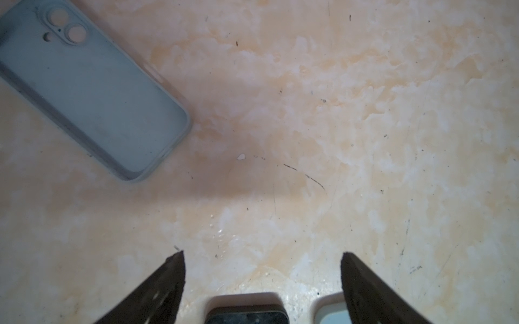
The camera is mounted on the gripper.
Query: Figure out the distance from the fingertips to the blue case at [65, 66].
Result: 20.6 centimetres
